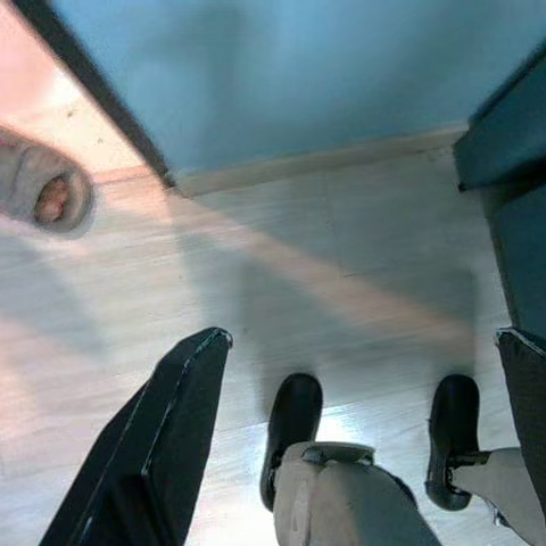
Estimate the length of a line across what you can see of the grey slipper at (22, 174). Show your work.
Actual size ≈ 11.4 cm
Edge pixels: (5, 215), (37, 138)
Size in pixels = √((37 − 5)² + (215 − 138)²) = 83 px
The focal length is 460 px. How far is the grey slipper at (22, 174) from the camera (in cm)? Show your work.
Depth = focal length × actual size ÷ size in pixels = 460 × 11.4 ÷ 83 = 63.2 cm
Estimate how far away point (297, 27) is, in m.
0.345
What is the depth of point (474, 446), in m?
0.659
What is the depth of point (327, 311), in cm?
67.5
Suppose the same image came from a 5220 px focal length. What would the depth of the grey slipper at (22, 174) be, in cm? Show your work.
Depth = focal length × actual size ÷ size in pixels = 5220 × 11.4 ÷ 83 = 717.0 cm
